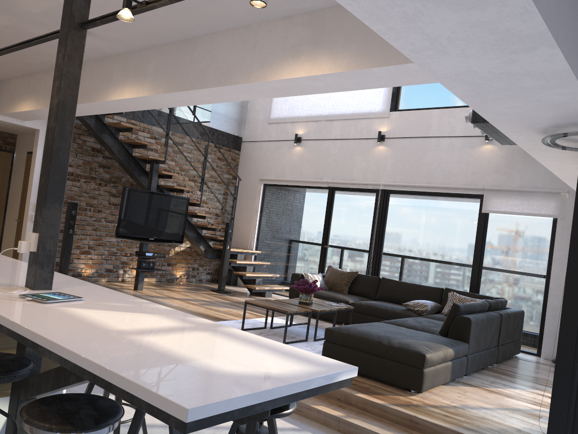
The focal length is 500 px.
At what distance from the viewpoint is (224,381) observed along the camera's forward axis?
1.50 meters

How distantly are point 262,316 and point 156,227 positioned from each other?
2192 mm

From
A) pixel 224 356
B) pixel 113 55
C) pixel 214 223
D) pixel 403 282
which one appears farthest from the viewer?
pixel 214 223

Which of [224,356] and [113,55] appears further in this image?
[113,55]

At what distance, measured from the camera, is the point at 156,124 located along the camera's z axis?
291 inches

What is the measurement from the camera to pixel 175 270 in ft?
29.9

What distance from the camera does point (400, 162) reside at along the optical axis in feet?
25.8

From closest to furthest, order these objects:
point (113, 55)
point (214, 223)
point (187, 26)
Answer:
point (187, 26) < point (113, 55) < point (214, 223)

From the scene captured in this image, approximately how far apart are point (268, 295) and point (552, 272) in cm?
444

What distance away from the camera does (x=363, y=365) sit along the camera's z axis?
14.3ft

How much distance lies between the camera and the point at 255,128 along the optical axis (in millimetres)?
9915

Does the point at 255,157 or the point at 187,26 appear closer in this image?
the point at 187,26

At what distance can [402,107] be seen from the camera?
8.01 meters

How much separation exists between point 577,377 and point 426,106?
18.1 feet

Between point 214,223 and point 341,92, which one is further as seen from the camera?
point 214,223

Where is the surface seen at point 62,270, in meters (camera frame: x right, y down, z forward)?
(-3.20, 0.65, 7.08)

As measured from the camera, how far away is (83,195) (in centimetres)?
764

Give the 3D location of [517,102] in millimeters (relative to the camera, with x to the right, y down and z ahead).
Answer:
(1266, -678, 2769)

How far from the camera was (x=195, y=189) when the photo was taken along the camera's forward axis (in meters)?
9.31

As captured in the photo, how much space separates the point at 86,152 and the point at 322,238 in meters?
4.05

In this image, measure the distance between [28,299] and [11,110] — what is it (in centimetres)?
494

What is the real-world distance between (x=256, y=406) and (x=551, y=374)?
5111mm

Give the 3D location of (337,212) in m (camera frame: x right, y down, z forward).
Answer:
(0.83, -0.22, 8.62)
